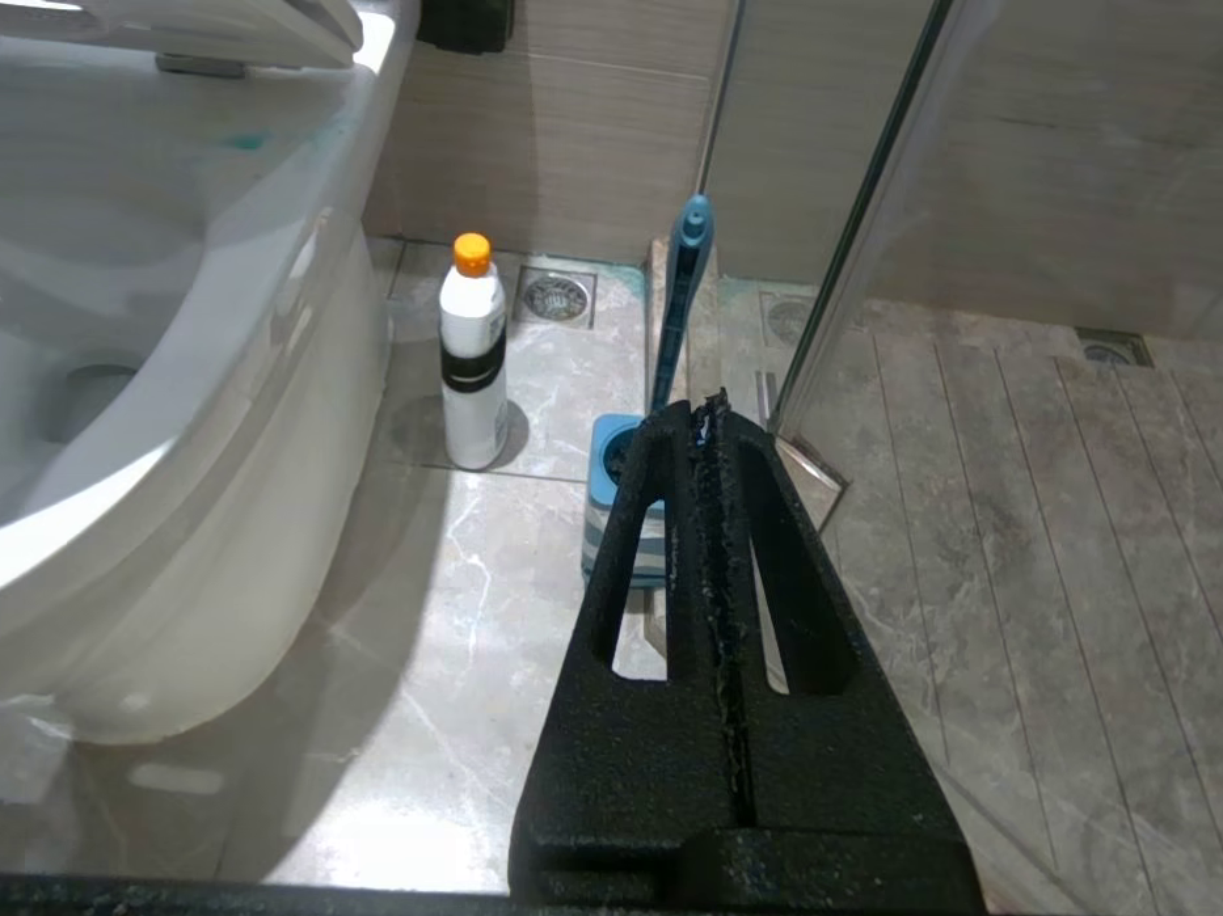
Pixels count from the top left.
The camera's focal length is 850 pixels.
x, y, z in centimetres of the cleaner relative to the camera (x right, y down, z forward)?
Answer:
-13.2, -11.3, 77.1
